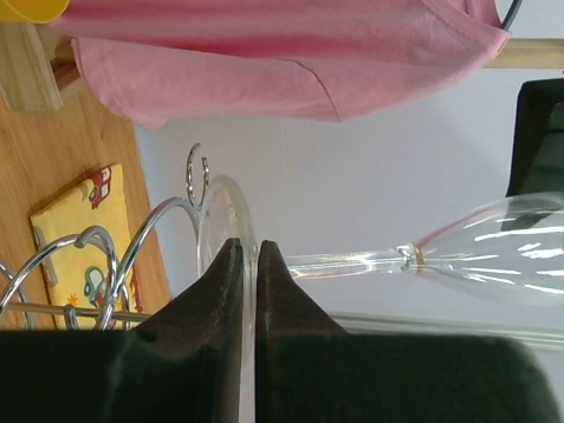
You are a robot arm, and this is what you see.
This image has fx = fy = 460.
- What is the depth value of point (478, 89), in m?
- 0.65 meters
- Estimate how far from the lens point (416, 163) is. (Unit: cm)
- 73 centimeters
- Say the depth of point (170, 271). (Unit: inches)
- 37 inches
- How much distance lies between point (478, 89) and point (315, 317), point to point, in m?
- 0.66 meters
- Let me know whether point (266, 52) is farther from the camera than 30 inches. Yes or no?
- no
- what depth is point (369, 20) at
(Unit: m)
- 0.37 meters
